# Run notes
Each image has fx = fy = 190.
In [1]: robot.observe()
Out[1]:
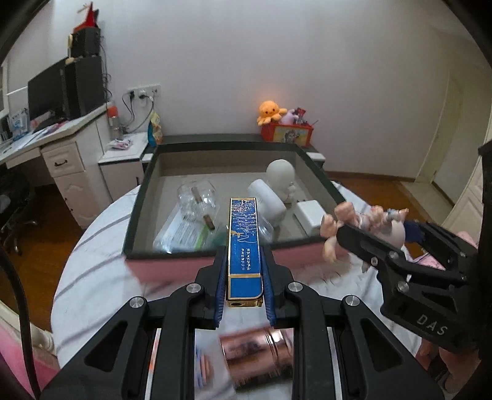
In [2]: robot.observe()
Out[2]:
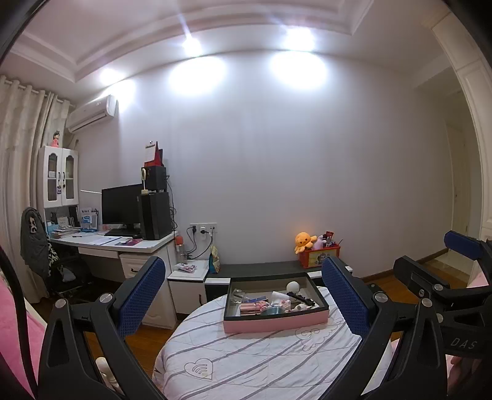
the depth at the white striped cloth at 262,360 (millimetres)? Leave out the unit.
301
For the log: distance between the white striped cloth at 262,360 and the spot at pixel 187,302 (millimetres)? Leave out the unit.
1193
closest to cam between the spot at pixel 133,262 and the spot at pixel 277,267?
spot at pixel 133,262
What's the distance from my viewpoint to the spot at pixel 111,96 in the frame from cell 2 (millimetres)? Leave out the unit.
1515
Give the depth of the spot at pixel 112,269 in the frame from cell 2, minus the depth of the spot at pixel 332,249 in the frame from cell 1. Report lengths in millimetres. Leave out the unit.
1666
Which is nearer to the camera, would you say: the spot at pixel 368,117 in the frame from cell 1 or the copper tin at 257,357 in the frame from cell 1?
copper tin at 257,357 in the frame from cell 1
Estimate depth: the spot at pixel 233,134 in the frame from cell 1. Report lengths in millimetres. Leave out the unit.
1311
